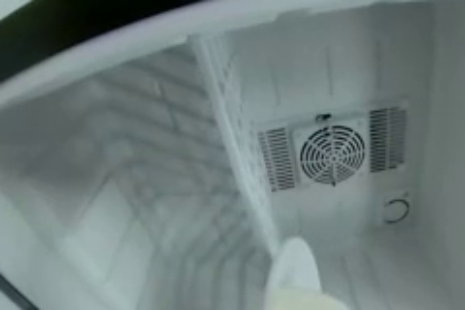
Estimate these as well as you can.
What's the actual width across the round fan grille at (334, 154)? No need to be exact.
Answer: 79 mm
